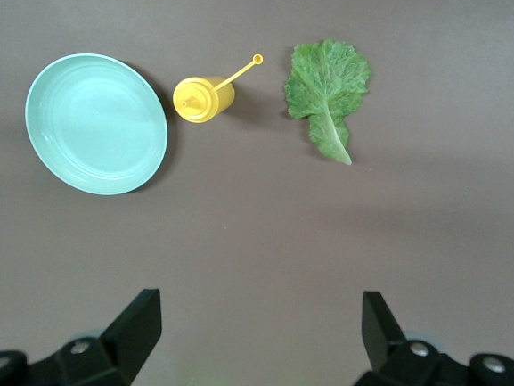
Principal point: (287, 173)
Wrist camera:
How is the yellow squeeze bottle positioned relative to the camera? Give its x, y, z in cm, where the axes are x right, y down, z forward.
-8.4, -7.5, 34.6
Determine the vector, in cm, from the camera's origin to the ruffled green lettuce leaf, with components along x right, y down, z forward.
5.4, -11.0, 46.9
